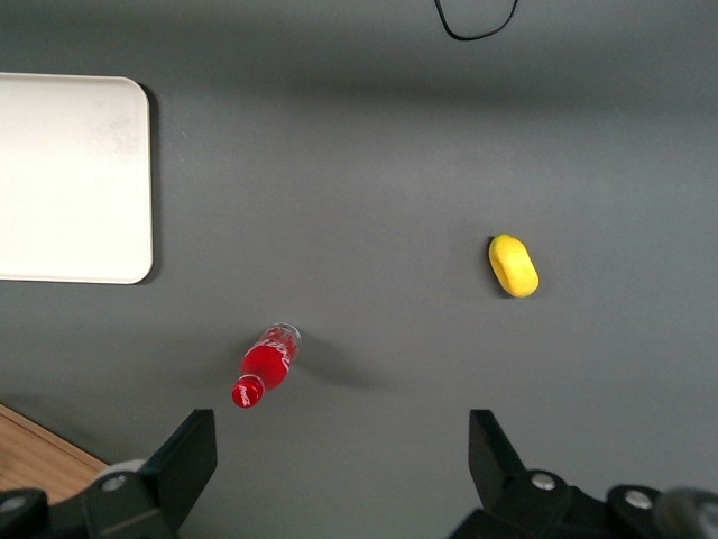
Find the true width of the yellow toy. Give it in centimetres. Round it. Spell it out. five centimetres
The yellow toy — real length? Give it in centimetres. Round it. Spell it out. nine centimetres
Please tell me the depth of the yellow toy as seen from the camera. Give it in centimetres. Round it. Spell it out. fifty-four centimetres
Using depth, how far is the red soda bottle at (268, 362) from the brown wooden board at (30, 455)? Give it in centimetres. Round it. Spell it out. thirty-nine centimetres
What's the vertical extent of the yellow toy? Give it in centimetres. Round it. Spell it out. five centimetres
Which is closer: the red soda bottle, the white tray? the red soda bottle
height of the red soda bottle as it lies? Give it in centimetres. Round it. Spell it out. nineteen centimetres
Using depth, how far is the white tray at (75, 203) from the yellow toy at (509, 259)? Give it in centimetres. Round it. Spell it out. fifty-eight centimetres
